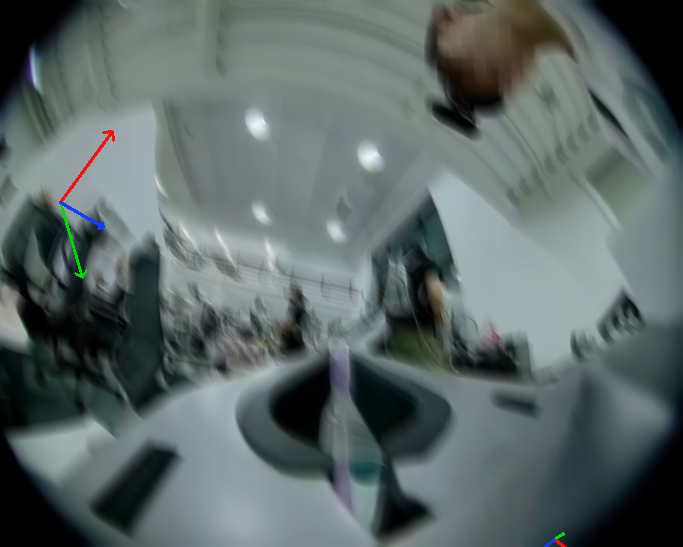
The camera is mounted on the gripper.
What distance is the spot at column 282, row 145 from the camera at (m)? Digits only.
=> 4.00
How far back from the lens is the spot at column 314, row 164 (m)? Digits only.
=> 4.60
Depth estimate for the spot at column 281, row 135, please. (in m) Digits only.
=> 3.74
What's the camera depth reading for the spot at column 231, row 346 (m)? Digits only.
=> 1.54
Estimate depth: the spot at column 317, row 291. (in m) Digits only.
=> 6.69
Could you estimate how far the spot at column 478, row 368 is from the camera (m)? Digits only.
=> 1.25
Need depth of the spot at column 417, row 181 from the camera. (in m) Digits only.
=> 3.98
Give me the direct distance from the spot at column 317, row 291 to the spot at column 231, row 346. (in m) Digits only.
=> 5.15
